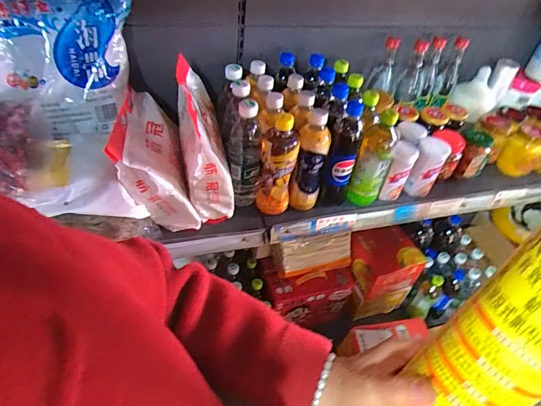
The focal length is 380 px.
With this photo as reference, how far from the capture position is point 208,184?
0.649 m

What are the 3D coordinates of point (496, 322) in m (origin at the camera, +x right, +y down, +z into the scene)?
(0.132, 0.069, 0.221)

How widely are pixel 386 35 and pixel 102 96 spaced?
613 millimetres

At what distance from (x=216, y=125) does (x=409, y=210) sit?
449mm

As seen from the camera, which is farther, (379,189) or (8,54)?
(379,189)

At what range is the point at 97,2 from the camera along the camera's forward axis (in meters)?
0.631

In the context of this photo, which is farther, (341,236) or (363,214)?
(341,236)

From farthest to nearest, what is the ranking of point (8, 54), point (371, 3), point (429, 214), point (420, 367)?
point (429, 214) > point (371, 3) > point (8, 54) > point (420, 367)

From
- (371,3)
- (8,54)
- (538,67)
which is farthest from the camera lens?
(538,67)

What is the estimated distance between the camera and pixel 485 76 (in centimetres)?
94.7

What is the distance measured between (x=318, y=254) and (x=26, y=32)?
85.0cm

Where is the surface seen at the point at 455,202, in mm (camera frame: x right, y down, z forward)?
(415, -1, 850)

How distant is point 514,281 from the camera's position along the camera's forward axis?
217 mm

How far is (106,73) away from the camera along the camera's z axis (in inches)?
26.33

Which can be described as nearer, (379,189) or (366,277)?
(379,189)

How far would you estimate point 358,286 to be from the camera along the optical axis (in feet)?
3.931

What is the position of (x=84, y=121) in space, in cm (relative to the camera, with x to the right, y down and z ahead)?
(-33.1, -14.5, 67.5)

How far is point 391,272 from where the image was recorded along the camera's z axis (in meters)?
1.131

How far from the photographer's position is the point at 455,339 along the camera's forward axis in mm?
243

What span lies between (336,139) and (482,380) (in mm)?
517

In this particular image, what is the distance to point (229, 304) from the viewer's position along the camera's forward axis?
36.1cm

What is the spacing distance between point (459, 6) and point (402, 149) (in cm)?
37.5

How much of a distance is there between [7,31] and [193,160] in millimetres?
366
